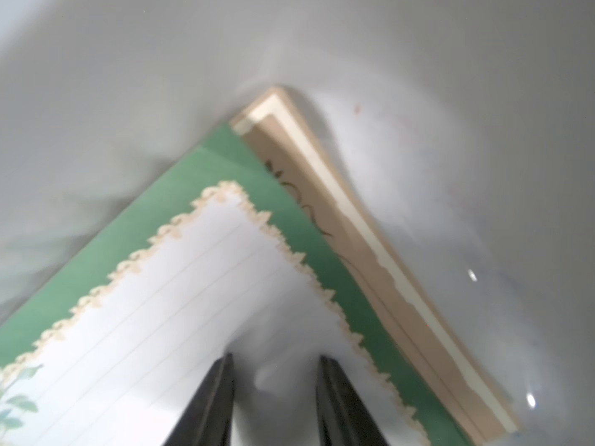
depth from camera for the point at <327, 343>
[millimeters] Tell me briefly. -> Its depth is about 88 millimetres.
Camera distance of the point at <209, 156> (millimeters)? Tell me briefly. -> The camera is 80 millimetres from the point at <209, 156>.
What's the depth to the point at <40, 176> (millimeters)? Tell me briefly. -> I'd say 84 millimetres.
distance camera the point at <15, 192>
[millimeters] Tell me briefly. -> Around 84 millimetres.
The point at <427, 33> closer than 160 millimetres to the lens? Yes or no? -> Yes
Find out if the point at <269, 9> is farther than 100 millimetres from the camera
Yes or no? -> No
